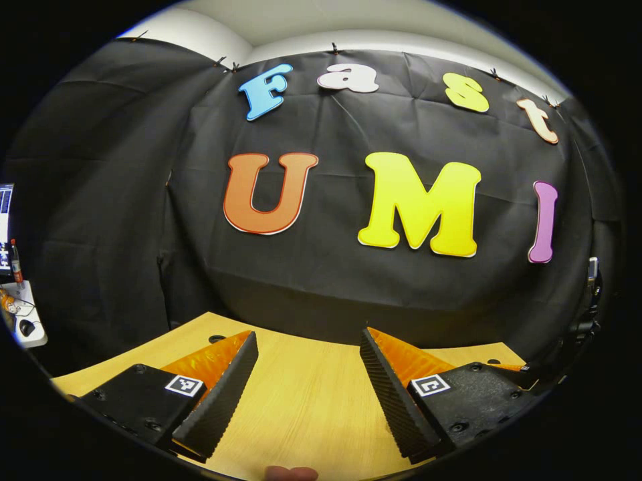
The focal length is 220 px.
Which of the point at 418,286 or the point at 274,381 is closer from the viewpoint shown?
the point at 274,381

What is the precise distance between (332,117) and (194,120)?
56.4cm

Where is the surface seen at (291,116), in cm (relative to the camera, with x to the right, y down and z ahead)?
(-9.9, -49.0, 62.3)

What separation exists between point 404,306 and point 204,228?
0.652 meters

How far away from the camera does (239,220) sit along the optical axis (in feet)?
2.007

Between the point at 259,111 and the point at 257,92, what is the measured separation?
14.2 centimetres

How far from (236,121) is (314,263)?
676mm

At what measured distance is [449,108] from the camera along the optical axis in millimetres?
497

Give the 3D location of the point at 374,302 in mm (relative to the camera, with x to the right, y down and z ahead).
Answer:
(141, 184, 530)

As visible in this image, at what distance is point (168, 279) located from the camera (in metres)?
0.619

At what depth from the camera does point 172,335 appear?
1.307 ft

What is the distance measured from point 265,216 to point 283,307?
300 millimetres

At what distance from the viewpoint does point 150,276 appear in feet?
1.880

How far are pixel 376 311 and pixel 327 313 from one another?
5.21 inches

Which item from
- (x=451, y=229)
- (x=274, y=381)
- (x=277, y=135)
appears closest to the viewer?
(x=274, y=381)

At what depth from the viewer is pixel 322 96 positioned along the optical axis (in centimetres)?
60.5

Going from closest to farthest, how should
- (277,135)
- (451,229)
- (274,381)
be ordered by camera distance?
(274,381) → (451,229) → (277,135)

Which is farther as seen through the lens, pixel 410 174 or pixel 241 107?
pixel 241 107

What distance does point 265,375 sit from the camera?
0.360 metres

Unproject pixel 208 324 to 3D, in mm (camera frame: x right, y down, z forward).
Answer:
(-324, 275, 513)

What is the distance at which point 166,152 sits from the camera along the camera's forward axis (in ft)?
1.927

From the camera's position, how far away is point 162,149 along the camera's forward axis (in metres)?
0.568

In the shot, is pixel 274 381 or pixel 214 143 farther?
pixel 214 143
